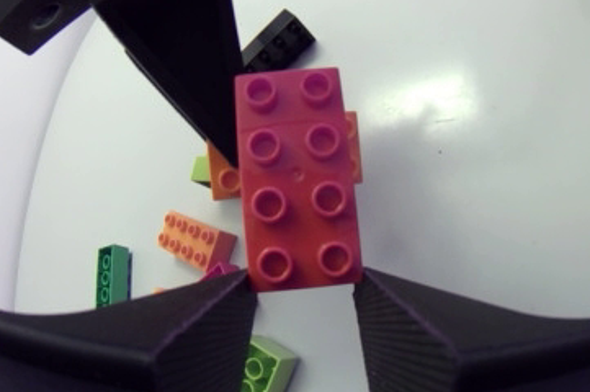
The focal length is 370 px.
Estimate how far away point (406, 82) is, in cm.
22.9
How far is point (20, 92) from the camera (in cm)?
60.9
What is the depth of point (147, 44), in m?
0.107
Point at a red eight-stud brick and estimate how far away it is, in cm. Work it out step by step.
Position in the image: (295, 180)
Opposite edges: (290, 69), (308, 287)
Size in pixels = √((308 − 290)² + (287 − 69)²) = 219 px
Physical size ≈ 6.4 cm
Distance from the camera = focal length × physical size / size in pixels = 370 × 6.4 / 219 = 10.8 cm
